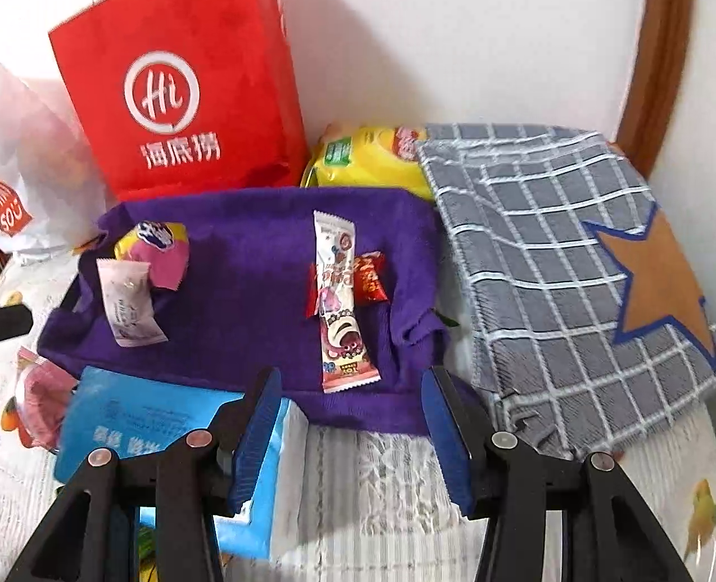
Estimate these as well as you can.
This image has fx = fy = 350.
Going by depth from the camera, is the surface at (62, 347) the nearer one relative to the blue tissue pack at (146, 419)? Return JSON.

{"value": false}

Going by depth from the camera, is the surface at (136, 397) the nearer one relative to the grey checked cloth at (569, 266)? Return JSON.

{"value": true}

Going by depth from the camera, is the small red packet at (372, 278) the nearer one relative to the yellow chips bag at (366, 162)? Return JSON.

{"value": true}

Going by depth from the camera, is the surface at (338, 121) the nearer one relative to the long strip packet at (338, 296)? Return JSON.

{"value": false}

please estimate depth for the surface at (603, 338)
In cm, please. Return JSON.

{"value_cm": 21.6}

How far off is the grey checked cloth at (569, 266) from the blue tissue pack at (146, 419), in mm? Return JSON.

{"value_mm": 326}

